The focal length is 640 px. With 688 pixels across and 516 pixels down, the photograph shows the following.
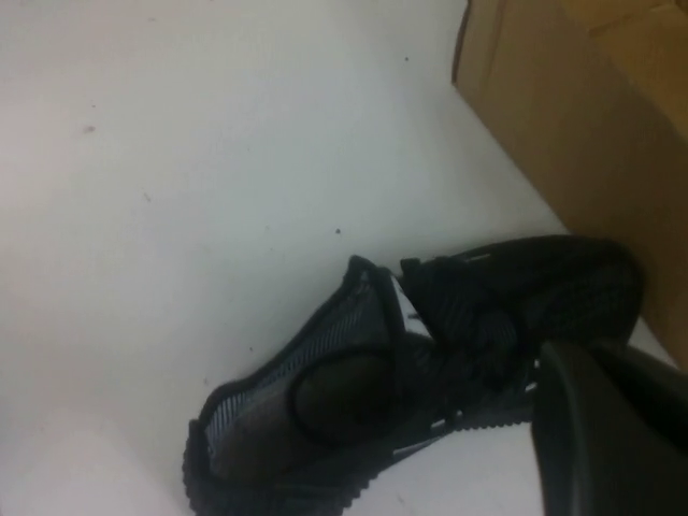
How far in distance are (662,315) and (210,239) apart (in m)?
0.278

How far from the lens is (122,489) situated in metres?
0.350

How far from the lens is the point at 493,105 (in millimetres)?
424

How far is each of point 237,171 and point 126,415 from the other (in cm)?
18.3

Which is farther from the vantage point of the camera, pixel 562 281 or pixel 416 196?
pixel 416 196

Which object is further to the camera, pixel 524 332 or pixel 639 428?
pixel 524 332

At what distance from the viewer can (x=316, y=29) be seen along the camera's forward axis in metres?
0.535

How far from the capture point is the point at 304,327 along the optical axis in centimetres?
37.0

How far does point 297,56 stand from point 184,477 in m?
0.334

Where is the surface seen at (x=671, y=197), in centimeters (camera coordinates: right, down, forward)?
(16.3, -3.3, 31.6)

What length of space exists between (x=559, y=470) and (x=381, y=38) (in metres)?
0.477

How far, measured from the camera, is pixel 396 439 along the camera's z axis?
31.9cm

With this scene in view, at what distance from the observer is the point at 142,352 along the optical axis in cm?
39.0

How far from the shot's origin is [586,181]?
0.369 m

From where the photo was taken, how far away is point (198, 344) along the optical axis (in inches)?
15.43

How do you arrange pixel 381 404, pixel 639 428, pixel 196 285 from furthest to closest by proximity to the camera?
1. pixel 196 285
2. pixel 381 404
3. pixel 639 428

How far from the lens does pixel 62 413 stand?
14.69 inches

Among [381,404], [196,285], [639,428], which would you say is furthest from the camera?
[196,285]

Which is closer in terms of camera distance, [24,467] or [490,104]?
[24,467]

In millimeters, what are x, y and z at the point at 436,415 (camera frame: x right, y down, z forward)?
(51, 75, 324)

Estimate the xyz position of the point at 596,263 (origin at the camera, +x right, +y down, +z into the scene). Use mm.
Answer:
(144, -1, 359)

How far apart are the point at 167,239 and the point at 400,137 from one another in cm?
18.1

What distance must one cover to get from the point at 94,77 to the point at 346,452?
0.364 m
